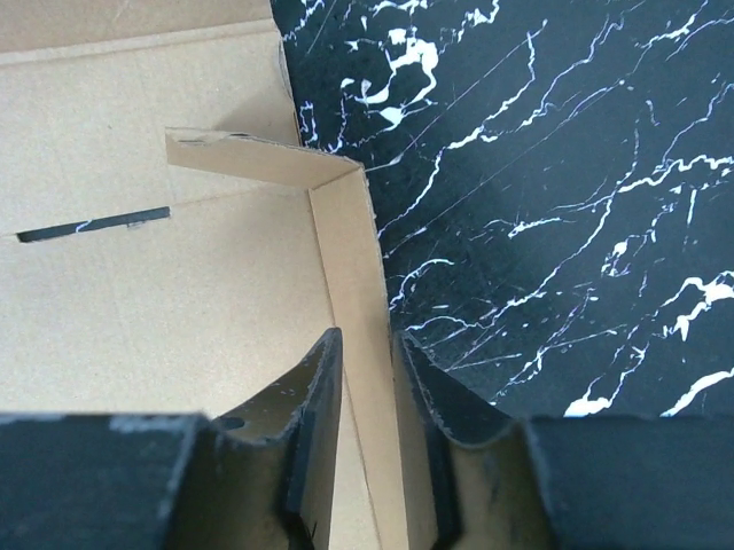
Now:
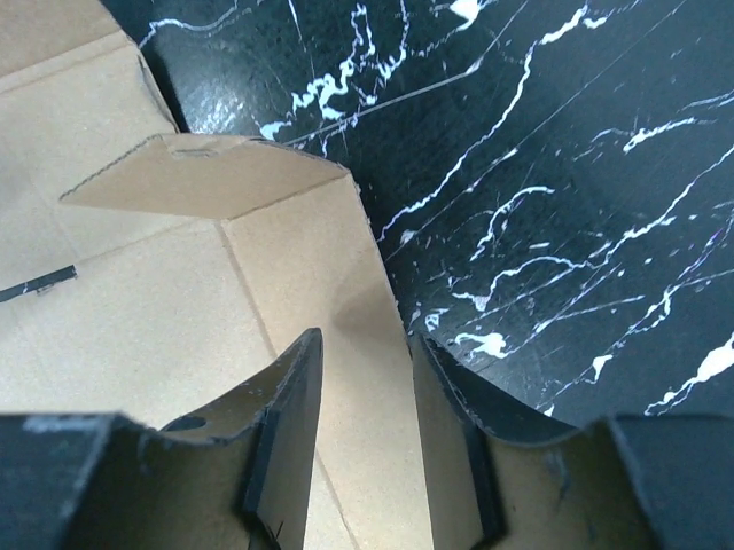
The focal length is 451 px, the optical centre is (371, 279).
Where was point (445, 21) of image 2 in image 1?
[375, 122]
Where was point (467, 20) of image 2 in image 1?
[392, 123]
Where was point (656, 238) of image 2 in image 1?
[532, 308]
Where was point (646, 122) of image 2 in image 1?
[525, 216]
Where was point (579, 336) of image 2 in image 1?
[470, 384]
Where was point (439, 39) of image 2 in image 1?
[370, 135]
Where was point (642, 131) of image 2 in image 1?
[522, 223]
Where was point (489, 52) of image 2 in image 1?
[408, 150]
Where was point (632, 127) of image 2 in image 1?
[515, 220]
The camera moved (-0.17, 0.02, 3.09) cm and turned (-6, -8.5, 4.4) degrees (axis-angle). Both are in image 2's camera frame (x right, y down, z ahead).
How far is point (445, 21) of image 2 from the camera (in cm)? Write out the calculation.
Match in image 1: (375, 122)
Lens distortion: small
Without the rotation = (375, 122) rotated by (6, 8.5, -4.4) degrees = (429, 62)
Disparity in y = 62 - 21 = 41 px
Pixels from centre = 62 - 279 = -217 px
Depth = (focal length * move down - pixels from centre * move ahead) / disparity = (451 * 0.02 - (-217) * 3.09) / 41 = (9.02 - (-670.53)) / 41 = 679.55 / 41 = 16.6 cm
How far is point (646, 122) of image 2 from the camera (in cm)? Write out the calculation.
Match in image 1: (525, 216)
Lens distortion: small
Without the rotation = (525, 216) rotated by (6, 8.5, -4.4) degrees = (601, 146)
Disparity in x = 601 - 646 = -45 px
Pixels from centre = 601 - 371 = 230 px
Depth = (focal length * move right - pixels from centre * move ahead) / disparity = (451 * (-0.17) - 230 * 3.09) / (-45) = (-76.67 - 710.7) / (-45) = -787.37 / (-45) = 17.5 cm
